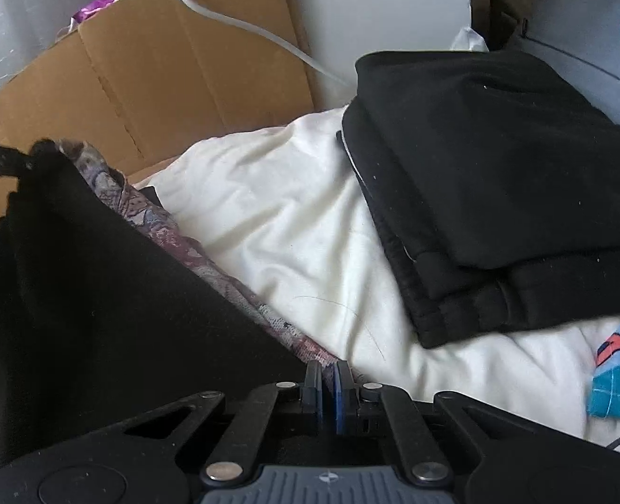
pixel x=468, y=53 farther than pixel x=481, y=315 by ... 13.9 centimeters
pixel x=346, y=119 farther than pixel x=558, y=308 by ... 12.6 centimeters
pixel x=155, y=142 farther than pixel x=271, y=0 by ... 11.7 centimeters
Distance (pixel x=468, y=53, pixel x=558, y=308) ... 28.9 centimeters
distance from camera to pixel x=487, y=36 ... 44.1 centimeters
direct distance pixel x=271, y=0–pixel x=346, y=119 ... 15.8 centimeters
